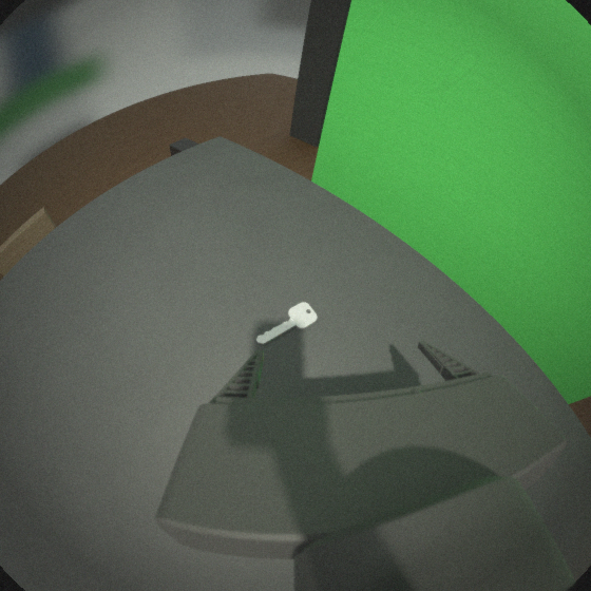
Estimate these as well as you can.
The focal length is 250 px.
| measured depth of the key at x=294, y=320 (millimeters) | 195 |
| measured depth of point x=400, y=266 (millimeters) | 245 |
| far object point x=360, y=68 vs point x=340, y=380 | point x=360, y=68 |
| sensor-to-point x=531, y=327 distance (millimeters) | 463 |
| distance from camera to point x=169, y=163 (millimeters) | 297 |
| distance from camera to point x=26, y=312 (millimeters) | 155 |
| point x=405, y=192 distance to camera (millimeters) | 540 |
